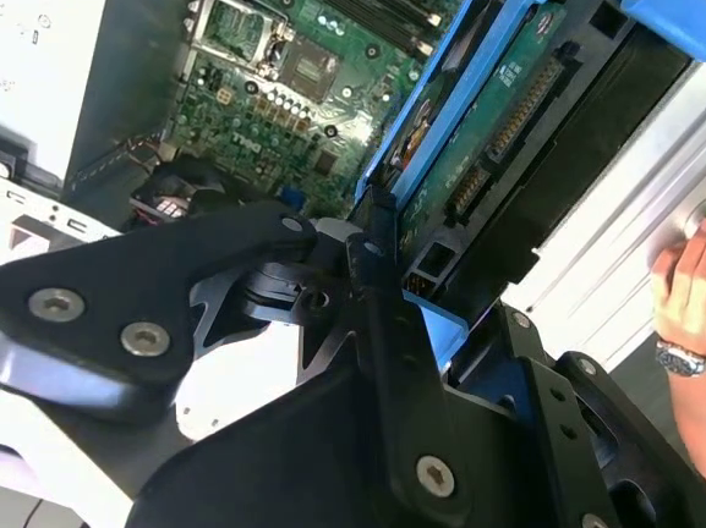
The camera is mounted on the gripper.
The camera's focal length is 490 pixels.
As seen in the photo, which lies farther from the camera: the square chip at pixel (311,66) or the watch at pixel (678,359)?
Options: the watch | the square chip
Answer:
the watch
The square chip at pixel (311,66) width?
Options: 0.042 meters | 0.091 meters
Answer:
0.042 meters
